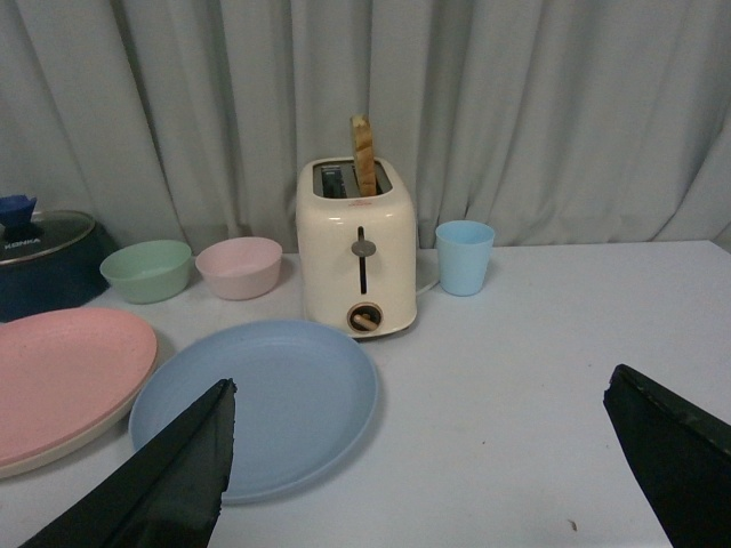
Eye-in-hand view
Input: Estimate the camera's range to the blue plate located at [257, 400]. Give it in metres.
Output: 0.453m
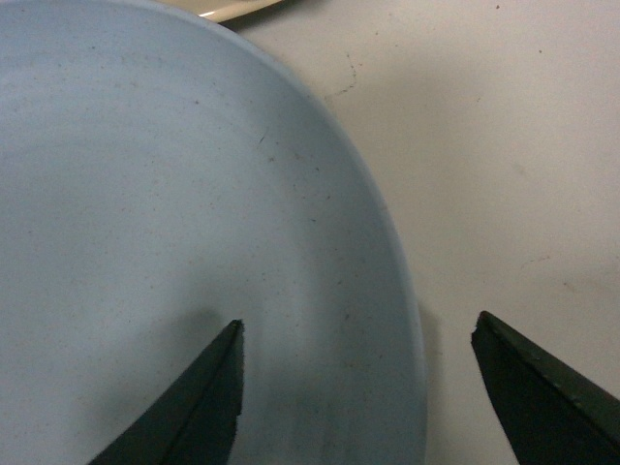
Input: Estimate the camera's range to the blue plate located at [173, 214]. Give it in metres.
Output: 0.121m
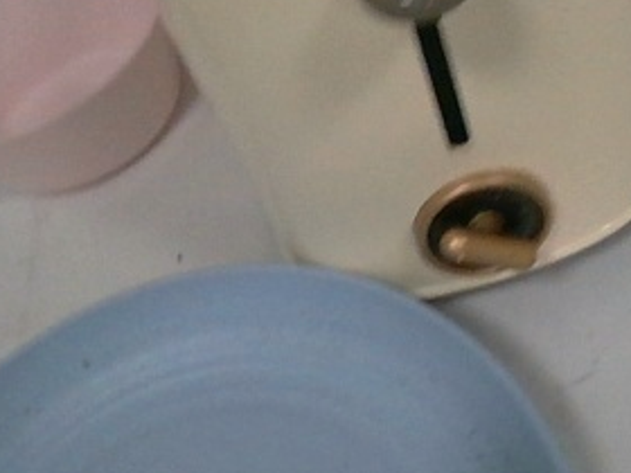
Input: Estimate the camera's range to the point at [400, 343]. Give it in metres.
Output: 0.262m
